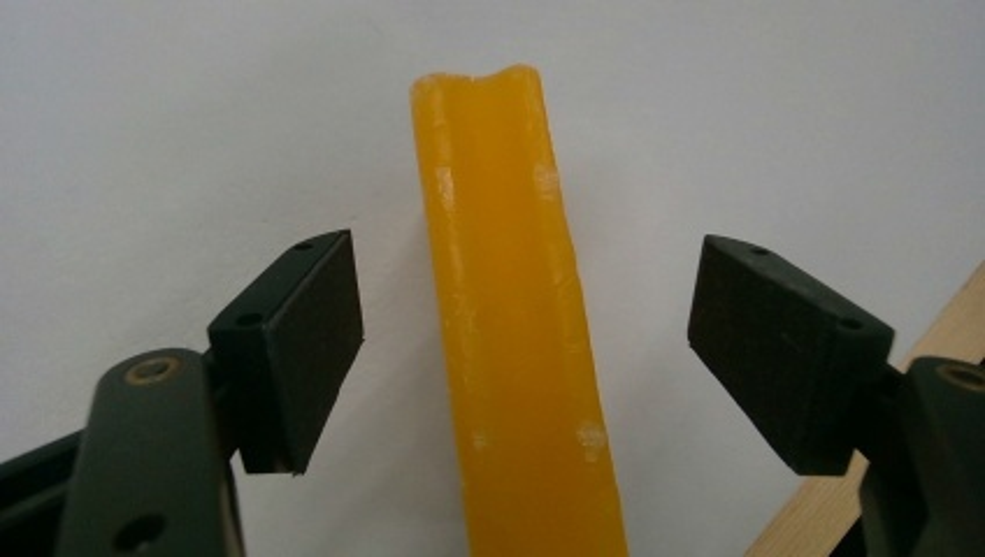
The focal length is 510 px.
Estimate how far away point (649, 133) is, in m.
0.183
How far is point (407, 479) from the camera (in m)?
0.151
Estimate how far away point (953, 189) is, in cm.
18.8
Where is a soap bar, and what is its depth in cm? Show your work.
Location: (535, 460)
Edges: (441, 327), (581, 307)
Size in pixels = √((581 - 441)² + (327 - 307)²) = 141 px
Actual size ≈ 2.8 cm
Depth = focal length × actual size / size in pixels = 510 × 2.8 / 141 = 10.1 cm
